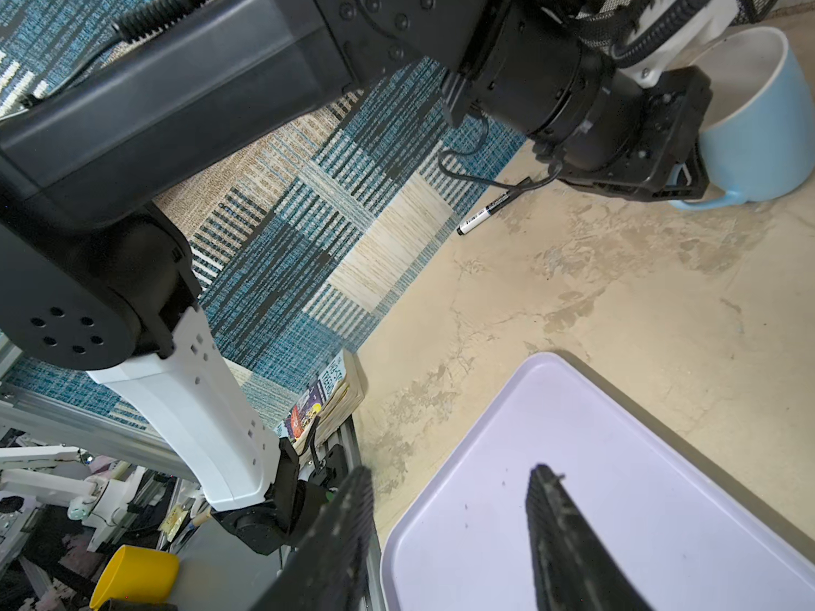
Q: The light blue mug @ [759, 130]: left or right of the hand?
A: right
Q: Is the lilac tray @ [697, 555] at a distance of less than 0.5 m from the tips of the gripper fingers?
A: yep
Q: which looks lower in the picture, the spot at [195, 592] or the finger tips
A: the spot at [195, 592]
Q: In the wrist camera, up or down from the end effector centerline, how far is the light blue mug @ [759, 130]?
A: up 0.059 m
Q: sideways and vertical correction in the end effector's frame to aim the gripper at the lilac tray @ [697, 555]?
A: right 0.152 m and down 0.153 m
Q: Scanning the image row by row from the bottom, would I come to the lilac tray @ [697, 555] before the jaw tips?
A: yep
